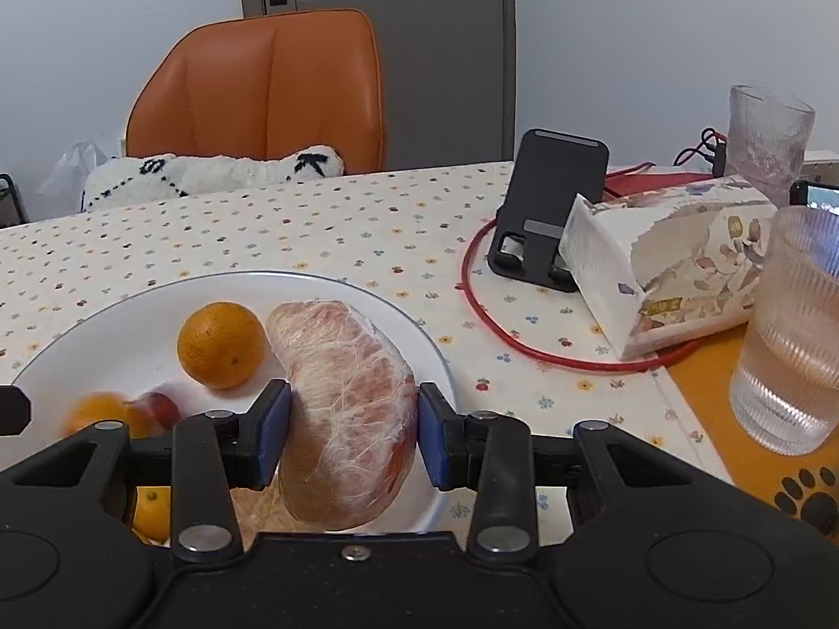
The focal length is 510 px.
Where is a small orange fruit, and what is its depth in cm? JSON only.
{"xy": [221, 341], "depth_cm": 22.8}
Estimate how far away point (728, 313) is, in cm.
22.6
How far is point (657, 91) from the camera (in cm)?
86.6
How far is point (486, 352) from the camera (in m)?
0.26
